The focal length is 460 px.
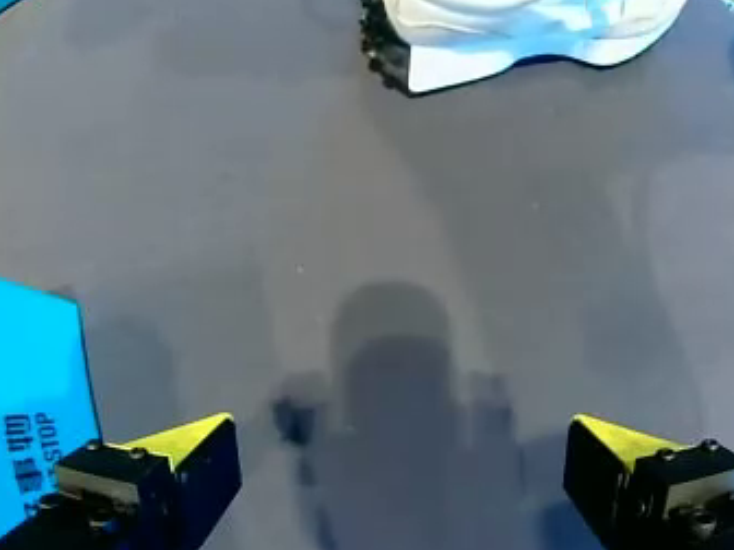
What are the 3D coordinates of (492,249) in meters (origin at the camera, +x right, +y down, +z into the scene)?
(0.077, -0.015, 0.277)

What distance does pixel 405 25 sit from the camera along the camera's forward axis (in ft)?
0.809

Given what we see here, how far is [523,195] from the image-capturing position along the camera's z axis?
0.283m

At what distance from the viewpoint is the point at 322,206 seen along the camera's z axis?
0.290 m

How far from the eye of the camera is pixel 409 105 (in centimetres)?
30.1

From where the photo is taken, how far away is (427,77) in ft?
0.934

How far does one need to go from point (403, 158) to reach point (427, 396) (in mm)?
151

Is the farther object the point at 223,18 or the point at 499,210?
the point at 223,18

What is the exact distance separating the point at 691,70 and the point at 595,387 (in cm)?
28.5

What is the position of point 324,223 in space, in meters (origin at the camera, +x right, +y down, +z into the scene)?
(-0.027, -0.032, 0.287)

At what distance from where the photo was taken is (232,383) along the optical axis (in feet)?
0.887

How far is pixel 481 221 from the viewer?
11.07 inches

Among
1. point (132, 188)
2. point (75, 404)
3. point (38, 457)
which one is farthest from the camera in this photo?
point (132, 188)

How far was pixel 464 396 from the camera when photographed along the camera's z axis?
0.261 metres

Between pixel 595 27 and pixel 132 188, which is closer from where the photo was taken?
pixel 595 27

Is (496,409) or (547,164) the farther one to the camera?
(547,164)

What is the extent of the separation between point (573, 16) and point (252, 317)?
28.4 centimetres

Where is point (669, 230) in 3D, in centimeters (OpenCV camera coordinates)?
(21.0, -2.9, 27.2)

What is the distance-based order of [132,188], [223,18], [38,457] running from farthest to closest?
[223,18], [132,188], [38,457]

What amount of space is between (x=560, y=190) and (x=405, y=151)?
0.106m

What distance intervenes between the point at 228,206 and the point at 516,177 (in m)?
0.190

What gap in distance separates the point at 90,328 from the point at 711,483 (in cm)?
33.9

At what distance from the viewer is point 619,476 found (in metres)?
0.080
